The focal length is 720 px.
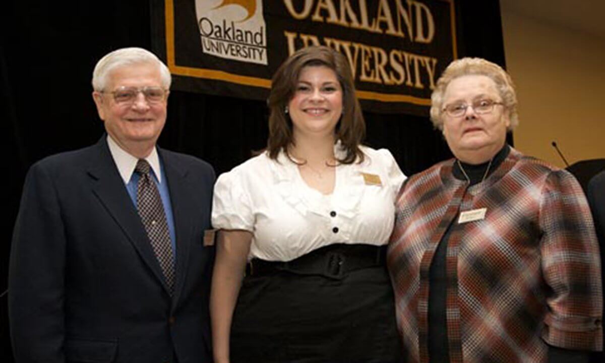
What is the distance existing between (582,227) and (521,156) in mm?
321

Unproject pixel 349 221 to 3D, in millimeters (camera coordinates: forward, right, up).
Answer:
(2084, 137, -115)

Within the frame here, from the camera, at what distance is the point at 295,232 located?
205 centimetres

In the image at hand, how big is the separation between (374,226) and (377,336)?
317 mm

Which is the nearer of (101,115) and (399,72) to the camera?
(101,115)

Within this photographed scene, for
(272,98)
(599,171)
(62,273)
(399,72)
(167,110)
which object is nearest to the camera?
(62,273)

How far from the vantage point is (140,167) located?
6.79 feet

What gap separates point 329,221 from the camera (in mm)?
2072

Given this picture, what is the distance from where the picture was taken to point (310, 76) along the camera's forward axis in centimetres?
224

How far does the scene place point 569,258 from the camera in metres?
1.85

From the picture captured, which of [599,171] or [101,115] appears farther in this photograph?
[599,171]

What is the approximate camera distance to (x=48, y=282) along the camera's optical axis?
6.00ft

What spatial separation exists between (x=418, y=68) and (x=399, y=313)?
3625 millimetres

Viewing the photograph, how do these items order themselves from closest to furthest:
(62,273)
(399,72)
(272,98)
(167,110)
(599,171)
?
1. (62,273)
2. (272,98)
3. (599,171)
4. (167,110)
5. (399,72)

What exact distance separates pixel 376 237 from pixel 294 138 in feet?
1.43

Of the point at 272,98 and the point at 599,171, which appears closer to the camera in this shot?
the point at 272,98

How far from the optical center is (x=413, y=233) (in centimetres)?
213

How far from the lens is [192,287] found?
2.03 meters

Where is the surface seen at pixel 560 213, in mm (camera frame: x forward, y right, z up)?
(1880, 677, -84)

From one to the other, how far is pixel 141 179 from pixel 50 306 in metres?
0.44

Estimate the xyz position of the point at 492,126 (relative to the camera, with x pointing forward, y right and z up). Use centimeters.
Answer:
(207, 55, 16)

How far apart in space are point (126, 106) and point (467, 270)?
1.05 metres

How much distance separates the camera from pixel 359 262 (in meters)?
2.10
